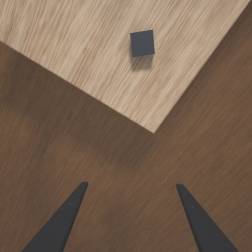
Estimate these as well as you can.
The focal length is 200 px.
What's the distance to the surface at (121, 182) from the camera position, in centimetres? About 134.9 centimetres.
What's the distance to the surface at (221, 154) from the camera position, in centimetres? About 121.8 centimetres.
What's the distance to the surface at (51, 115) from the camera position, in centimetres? About 121.6 centimetres.
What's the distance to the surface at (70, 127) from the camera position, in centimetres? About 123.4 centimetres.
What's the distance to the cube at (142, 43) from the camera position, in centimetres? About 23.1 centimetres.
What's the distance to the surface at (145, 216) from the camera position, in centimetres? About 143.3 centimetres.
